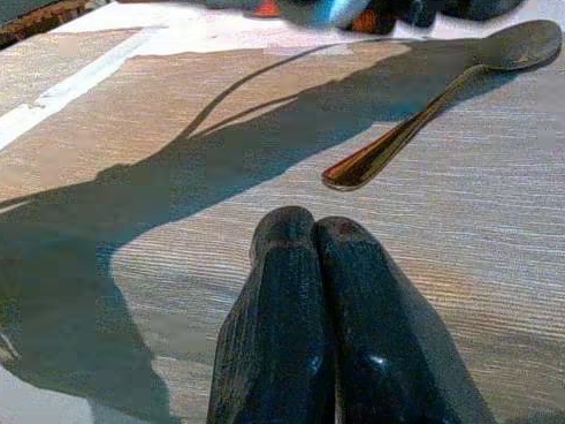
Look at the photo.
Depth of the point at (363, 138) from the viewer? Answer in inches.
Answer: 8 inches.
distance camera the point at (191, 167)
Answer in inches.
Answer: 9 inches.
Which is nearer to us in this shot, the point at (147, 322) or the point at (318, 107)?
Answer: The point at (147, 322).
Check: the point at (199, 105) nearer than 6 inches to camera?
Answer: No.
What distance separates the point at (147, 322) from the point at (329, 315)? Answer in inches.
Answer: 6 inches.
